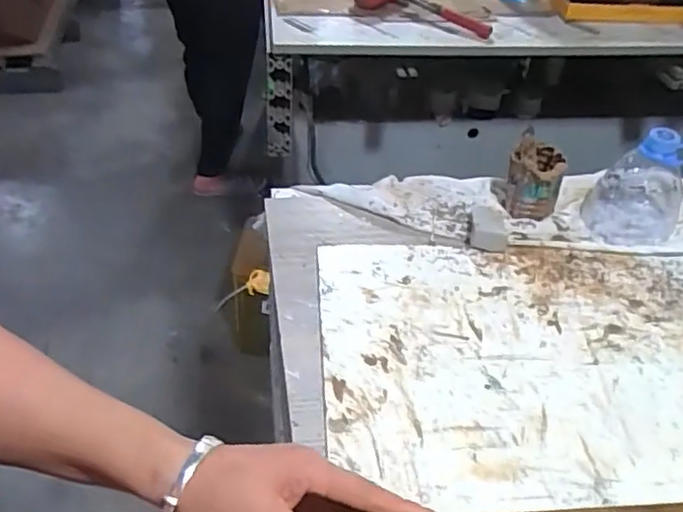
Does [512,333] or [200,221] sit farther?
[200,221]

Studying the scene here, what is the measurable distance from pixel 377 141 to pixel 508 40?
0.533 m

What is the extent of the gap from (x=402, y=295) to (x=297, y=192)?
0.762 feet

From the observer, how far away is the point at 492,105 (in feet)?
5.911

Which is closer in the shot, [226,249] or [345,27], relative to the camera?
[345,27]

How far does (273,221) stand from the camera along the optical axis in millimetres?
782

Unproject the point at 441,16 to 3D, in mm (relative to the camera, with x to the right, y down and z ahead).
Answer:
(221, -530, 1410)

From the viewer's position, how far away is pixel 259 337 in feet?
5.914

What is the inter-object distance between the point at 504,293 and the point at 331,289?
0.184m

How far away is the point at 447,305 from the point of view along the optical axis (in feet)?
2.172

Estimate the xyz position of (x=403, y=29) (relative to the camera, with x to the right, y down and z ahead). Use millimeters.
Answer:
(135, -499, 1403)

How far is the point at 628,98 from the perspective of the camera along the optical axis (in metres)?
1.732

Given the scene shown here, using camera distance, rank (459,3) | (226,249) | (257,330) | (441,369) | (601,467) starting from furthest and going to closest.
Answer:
(226,249) → (257,330) → (459,3) → (441,369) → (601,467)

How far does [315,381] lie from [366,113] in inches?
58.33

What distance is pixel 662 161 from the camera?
71.1 cm

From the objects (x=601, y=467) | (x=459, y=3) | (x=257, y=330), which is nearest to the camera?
(x=601, y=467)

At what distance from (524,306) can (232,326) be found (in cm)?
129.6

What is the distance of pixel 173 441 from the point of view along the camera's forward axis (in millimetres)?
364

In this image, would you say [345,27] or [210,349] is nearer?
[345,27]

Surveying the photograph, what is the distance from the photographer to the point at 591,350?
628 millimetres

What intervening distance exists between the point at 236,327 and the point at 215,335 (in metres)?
0.078

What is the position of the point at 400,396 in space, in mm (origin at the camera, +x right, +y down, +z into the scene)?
(52, 125, 567)

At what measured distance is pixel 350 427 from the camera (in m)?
0.539
